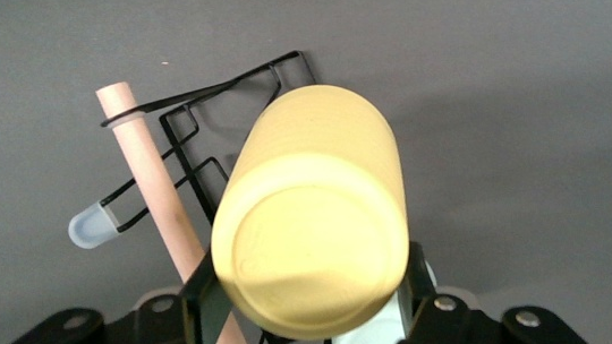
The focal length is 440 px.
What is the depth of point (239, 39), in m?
0.359
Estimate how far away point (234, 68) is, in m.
0.362
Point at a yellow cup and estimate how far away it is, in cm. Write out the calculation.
Position in the image: (311, 232)
Opposite edges: (218, 212), (405, 212)
Size in the image = 405 − 218 = 187 px
True size ≈ 5.7 cm
Depth = focal length × true size / size in the image = 440 × 5.7 / 187 = 13.4 cm
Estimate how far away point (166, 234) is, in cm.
19.8
